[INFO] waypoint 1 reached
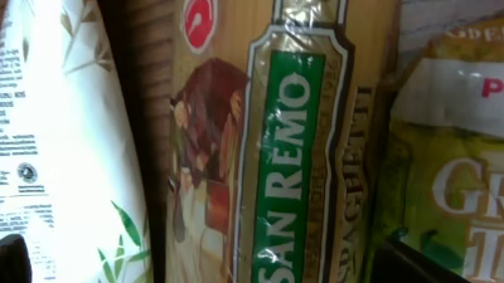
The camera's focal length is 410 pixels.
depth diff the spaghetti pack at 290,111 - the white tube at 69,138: -4 centimeters
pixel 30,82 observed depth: 13 centimeters
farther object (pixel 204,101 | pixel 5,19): pixel 5,19
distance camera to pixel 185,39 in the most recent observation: 12 centimeters
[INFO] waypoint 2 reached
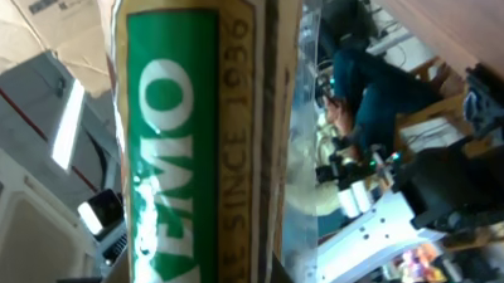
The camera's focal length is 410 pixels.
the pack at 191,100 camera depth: 6 centimeters
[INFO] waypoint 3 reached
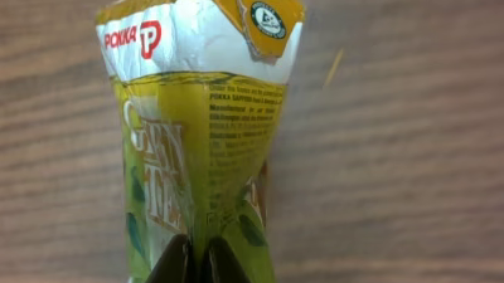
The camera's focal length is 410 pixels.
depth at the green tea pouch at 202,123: 8 centimeters
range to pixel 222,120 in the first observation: 11 centimeters
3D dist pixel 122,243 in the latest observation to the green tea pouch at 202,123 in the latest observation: 13 centimeters
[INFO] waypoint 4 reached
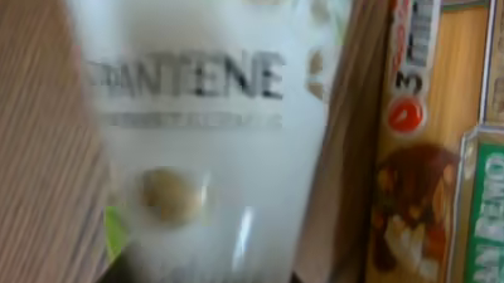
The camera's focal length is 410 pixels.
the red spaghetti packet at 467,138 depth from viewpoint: 17 centimeters
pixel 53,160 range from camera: 21 centimeters
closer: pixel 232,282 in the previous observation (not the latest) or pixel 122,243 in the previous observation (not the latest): pixel 232,282 in the previous observation (not the latest)
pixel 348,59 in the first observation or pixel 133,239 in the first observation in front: pixel 348,59 in the first observation
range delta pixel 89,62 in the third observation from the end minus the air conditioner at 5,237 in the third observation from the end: -128 centimeters
